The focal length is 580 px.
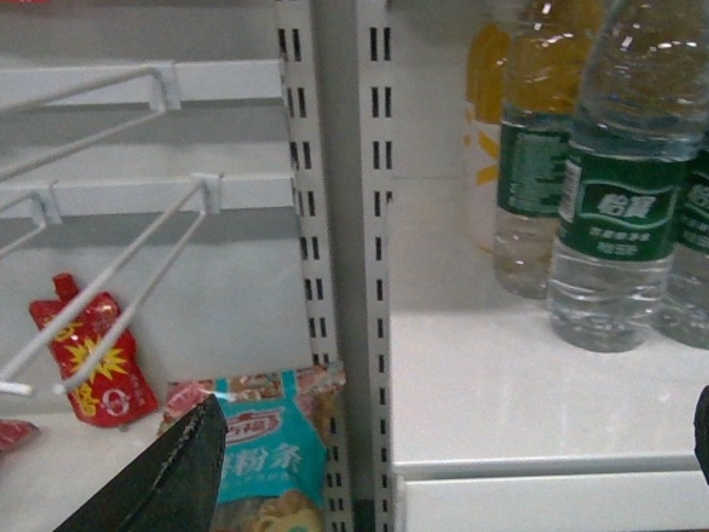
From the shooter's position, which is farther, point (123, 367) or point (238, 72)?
point (123, 367)

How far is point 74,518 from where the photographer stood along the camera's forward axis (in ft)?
0.241

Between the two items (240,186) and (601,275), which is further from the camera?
(240,186)

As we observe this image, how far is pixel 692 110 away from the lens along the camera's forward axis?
10.38 inches

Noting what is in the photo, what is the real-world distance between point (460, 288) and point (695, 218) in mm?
161

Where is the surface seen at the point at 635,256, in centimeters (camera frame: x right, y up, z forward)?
(15.0, 0.5, 29.3)

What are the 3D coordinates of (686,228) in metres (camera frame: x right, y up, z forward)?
(0.184, 0.021, 0.304)

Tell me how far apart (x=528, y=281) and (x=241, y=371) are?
1.270 feet

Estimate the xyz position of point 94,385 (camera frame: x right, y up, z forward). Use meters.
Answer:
(-0.277, -0.130, 0.634)

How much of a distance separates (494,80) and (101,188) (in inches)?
13.95

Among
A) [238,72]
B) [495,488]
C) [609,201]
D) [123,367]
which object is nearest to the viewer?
[495,488]

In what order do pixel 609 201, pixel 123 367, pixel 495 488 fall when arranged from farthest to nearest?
1. pixel 123 367
2. pixel 609 201
3. pixel 495 488

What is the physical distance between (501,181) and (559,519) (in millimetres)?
210

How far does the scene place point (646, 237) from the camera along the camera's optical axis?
0.945ft

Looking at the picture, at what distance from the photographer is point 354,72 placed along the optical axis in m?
0.548

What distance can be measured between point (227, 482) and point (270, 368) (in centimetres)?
16.7

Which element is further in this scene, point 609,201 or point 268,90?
point 268,90

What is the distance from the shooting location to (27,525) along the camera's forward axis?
0.540 m

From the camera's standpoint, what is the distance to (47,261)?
59.7cm

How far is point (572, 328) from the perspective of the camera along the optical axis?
1.084 ft

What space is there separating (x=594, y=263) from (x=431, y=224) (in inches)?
8.51

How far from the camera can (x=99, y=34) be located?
1.622 ft

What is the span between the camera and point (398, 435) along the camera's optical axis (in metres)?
0.280
